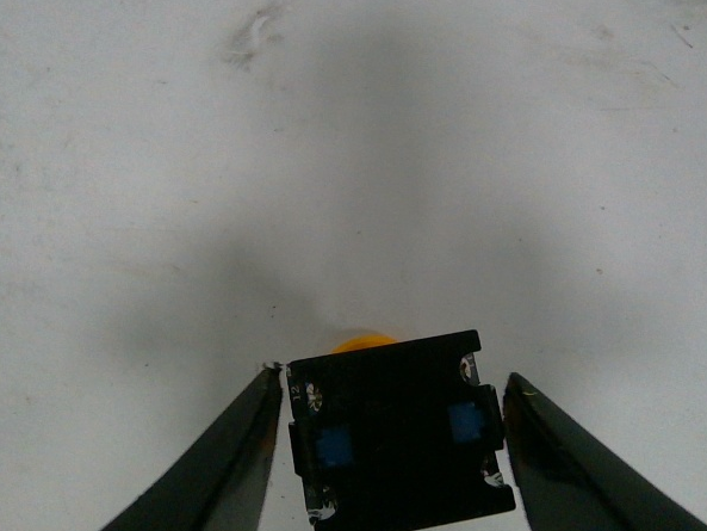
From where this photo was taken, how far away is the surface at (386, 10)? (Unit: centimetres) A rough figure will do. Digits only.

18

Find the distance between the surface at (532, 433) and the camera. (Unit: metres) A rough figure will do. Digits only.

0.09

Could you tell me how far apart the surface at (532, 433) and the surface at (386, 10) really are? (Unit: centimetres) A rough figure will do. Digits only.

16

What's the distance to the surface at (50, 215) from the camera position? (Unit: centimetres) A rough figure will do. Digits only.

16

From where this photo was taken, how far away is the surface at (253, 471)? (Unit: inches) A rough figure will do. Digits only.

3

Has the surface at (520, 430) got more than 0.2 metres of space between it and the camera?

No

